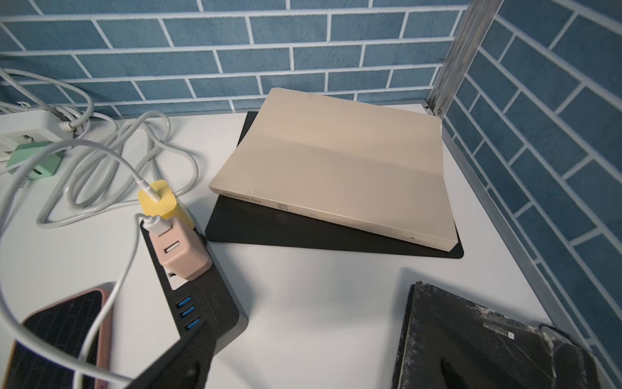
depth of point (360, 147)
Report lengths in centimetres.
34

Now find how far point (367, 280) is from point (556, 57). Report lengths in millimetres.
345

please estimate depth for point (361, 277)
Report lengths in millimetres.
247

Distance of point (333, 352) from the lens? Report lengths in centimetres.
21

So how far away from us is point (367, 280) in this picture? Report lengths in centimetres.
25

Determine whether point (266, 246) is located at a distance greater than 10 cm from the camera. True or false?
True.

